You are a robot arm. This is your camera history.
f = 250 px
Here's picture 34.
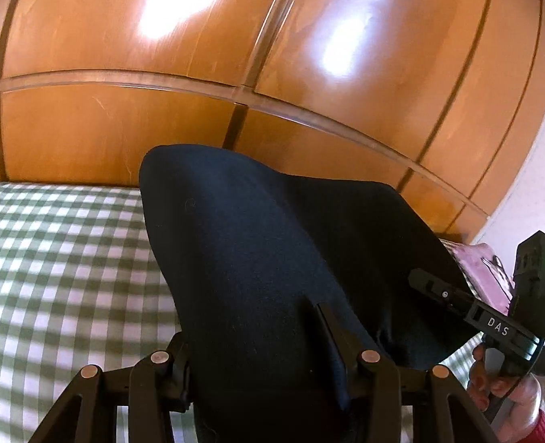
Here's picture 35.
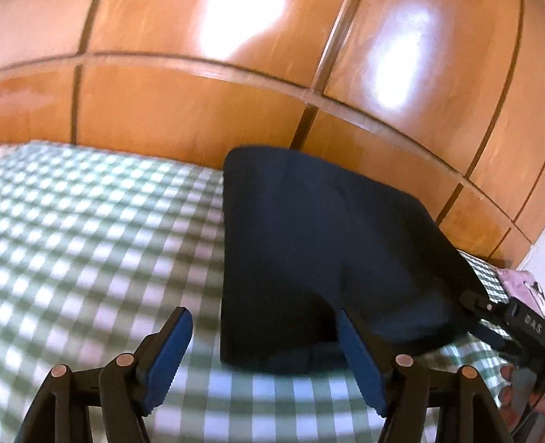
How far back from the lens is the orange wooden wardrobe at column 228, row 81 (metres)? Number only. 0.325
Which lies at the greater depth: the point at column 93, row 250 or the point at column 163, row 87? point at column 163, row 87
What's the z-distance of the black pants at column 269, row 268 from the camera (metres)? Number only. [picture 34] 0.125
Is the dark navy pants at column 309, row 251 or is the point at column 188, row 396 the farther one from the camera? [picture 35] dark navy pants at column 309, row 251
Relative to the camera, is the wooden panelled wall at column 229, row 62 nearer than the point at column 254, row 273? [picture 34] No
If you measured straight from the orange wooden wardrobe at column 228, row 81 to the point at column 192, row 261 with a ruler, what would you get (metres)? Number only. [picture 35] 0.272
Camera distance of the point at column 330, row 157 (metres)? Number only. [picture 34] 0.415
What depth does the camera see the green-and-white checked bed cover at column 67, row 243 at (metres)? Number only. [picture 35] 0.168
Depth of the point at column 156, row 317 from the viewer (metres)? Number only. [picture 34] 0.185
